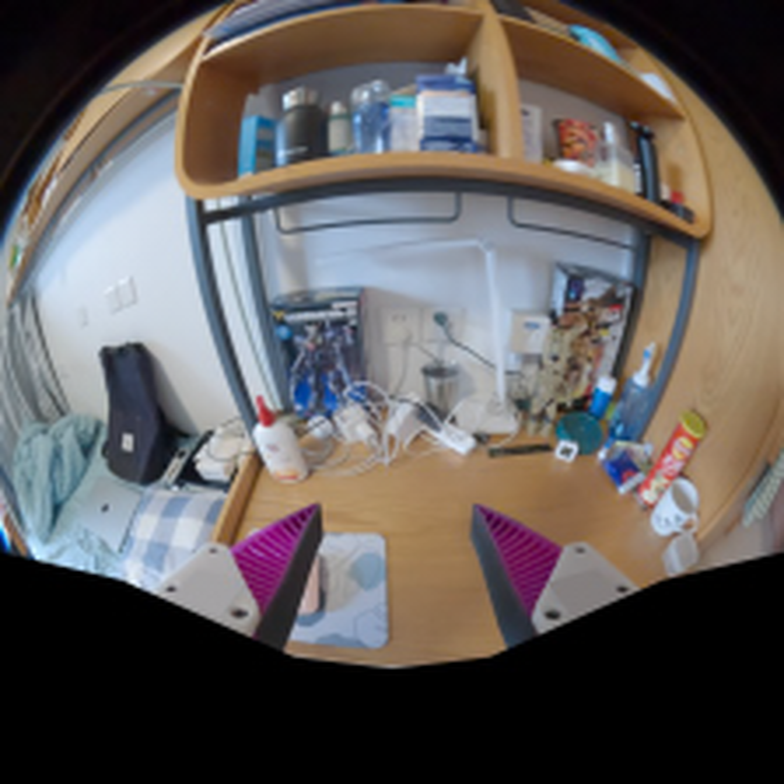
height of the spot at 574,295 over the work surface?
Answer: 31.8 cm
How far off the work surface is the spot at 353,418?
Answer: 5.8 cm
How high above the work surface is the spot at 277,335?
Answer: 24.5 cm
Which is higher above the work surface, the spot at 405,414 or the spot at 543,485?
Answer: the spot at 405,414
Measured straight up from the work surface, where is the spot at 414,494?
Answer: 0.0 cm
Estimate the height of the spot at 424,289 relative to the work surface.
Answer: 29.7 cm
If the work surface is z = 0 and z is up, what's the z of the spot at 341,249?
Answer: 39.6 cm
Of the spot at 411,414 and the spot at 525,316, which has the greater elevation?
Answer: the spot at 525,316
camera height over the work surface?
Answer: 49.4 cm
